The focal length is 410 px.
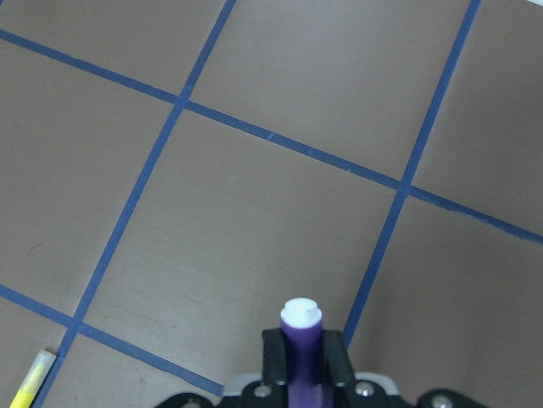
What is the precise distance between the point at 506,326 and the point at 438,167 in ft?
0.525

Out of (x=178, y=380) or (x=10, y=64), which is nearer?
(x=178, y=380)

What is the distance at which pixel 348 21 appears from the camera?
43.5 cm

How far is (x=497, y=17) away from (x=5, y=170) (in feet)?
1.747

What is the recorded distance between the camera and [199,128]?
417 mm

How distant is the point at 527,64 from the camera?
0.421 metres

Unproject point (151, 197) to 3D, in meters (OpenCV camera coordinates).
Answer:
(-0.119, -0.007, 0.405)

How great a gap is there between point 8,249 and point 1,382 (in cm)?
12.4

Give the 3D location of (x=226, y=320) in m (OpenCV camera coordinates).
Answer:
(-0.042, 0.109, 0.383)

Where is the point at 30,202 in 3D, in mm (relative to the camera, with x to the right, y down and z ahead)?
(-241, -1, 407)

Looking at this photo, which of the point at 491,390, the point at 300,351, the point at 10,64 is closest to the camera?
the point at 300,351

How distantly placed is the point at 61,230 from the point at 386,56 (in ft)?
1.223

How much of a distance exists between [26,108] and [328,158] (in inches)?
12.48

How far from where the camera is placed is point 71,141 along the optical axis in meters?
0.418

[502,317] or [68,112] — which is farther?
[68,112]

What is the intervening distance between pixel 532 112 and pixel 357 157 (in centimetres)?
18.3

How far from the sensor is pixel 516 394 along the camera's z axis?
36.4 cm

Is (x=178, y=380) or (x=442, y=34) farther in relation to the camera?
(x=442, y=34)

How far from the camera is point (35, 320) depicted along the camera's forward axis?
386 millimetres

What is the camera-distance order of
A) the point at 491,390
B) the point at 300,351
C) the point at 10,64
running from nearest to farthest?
the point at 300,351 → the point at 491,390 → the point at 10,64

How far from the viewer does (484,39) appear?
427 mm

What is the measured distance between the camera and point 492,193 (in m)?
0.398

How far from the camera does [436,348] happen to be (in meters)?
0.373
